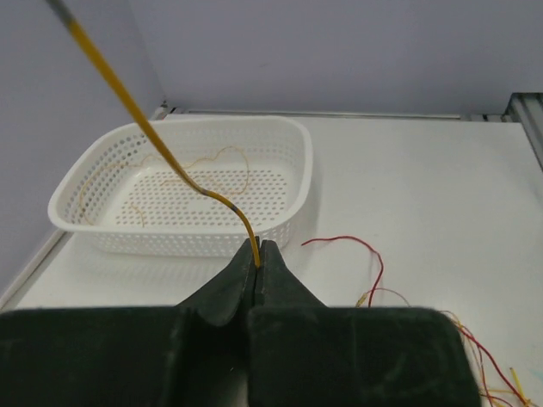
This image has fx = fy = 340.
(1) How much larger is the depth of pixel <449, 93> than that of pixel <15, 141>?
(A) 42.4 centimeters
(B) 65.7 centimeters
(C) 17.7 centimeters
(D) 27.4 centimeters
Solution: (C)
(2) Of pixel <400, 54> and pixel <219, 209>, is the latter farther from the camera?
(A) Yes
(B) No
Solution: (B)
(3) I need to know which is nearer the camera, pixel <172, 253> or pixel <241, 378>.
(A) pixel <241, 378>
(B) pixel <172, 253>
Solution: (A)
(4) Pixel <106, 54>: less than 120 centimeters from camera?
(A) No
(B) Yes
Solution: (B)
